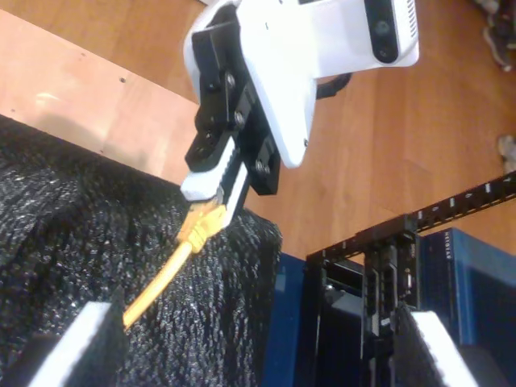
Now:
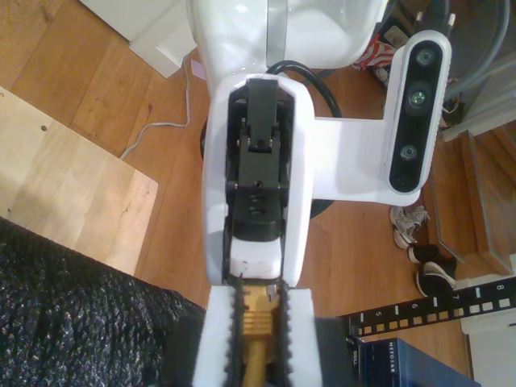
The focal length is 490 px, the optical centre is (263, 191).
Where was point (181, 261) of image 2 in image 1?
[278, 208]
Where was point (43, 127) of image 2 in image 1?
[121, 79]
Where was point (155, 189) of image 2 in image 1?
hidden
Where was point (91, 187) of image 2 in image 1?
[168, 127]
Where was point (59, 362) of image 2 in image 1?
[148, 264]
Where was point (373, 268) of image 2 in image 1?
hidden
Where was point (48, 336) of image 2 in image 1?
[137, 243]
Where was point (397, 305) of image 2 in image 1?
[453, 197]
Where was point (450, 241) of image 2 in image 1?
out of view
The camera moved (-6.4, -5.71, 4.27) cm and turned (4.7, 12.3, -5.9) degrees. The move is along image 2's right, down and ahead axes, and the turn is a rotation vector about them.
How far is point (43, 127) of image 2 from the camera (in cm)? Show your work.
In image 1: (121, 79)
Lens distortion: small
Corrected for the turn = (121, 79) rotated by (-4.7, -12.3, 5.9) degrees = (13, 92)
Parallax in y = 92 - 127 = -35 px
Pixels from centre = 92 - 191 = -99 px
Depth = (focal length · move down - pixels from centre · move ahead) / parallax = (490 · (-5.71) - (-99) · 4.27) / (-35) = (-2797.9 - (-422.73)) / (-35) = -2375.17 / (-35) = 67.9 cm
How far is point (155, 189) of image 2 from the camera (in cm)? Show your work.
In image 1: hidden, so can't triangulate
Depth by eye ≈ 78.4 cm
